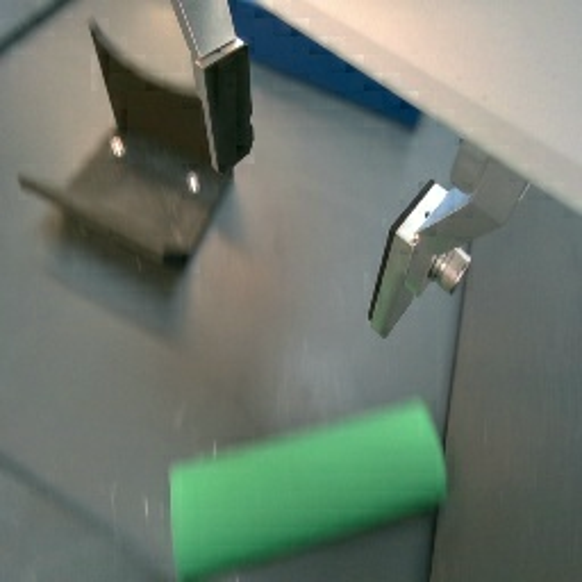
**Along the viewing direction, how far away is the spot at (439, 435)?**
23.6 cm.

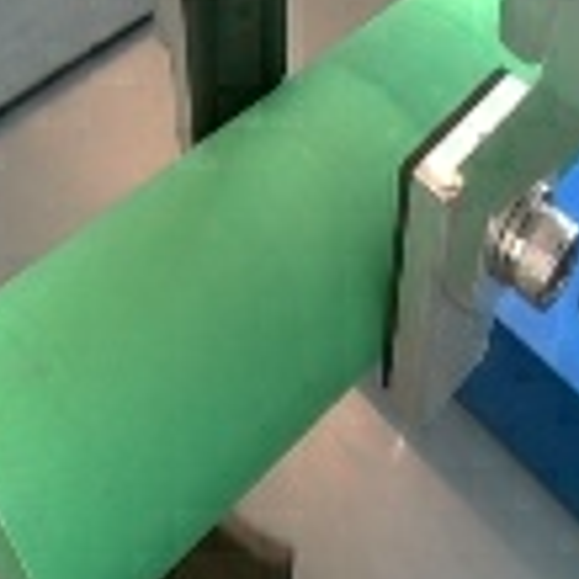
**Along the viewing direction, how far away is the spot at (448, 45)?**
15.3 cm.

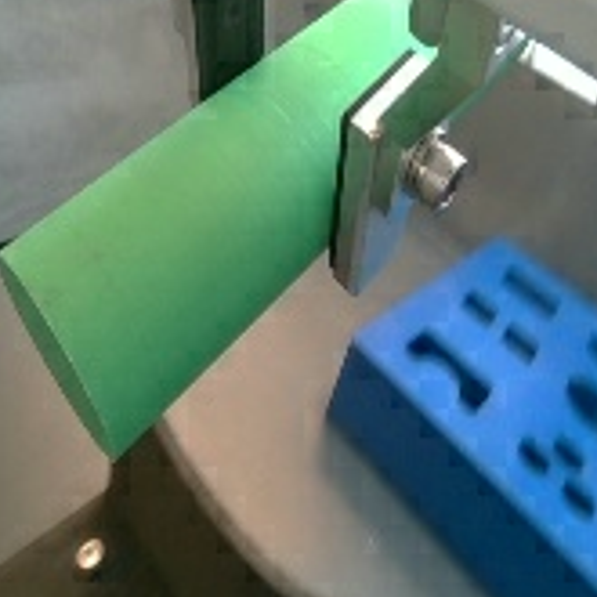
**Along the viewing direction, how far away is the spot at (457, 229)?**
58.2 cm.

